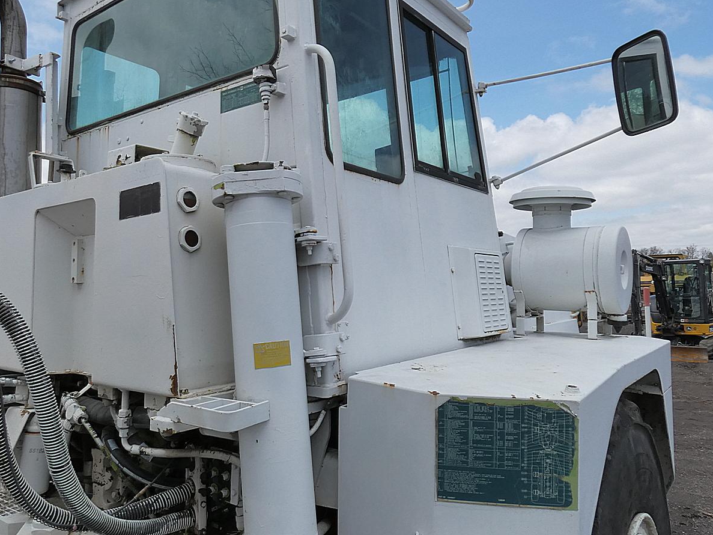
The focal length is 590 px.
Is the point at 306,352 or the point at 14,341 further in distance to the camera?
the point at 306,352

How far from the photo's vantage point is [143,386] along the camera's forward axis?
1764mm

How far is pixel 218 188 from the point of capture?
5.46 ft

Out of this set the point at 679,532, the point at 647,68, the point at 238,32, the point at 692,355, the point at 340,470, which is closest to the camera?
the point at 340,470

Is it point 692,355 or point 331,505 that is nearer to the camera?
point 331,505

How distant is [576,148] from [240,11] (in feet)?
6.36

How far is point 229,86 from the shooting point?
213 centimetres

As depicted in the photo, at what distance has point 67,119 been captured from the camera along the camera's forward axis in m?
2.85

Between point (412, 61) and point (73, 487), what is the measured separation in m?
2.12

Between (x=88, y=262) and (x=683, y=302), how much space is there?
58.8 feet

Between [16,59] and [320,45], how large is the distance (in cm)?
161

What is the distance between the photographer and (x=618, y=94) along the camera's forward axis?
9.12 feet

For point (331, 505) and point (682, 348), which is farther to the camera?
point (682, 348)

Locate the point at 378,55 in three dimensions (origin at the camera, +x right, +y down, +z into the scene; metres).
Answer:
(0.09, -0.86, 2.38)

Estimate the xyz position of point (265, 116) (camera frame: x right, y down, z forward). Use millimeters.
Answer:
(-290, -480, 1860)

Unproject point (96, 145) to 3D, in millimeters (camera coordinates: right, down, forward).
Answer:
(-1183, -556, 2630)

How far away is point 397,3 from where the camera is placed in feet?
8.37

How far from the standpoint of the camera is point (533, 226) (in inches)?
134

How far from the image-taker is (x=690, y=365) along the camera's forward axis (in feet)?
47.3

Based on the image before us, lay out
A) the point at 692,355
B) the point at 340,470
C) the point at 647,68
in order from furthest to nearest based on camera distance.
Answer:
the point at 692,355 > the point at 647,68 > the point at 340,470

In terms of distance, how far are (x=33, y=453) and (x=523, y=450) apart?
1.75 metres

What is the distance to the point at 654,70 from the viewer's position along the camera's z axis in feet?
8.76

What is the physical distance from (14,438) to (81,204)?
92cm
